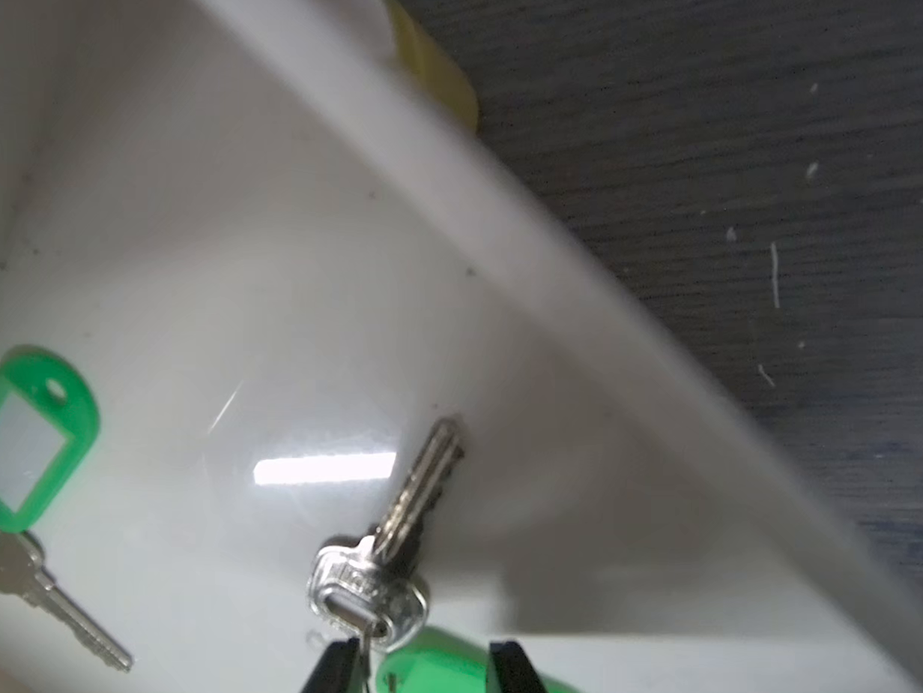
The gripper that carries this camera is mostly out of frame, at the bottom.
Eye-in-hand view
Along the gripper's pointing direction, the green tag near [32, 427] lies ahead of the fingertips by 2.8 cm.
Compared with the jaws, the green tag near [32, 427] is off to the left.
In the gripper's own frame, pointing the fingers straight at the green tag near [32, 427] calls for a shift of 8.6 cm left and 3.1 cm up.
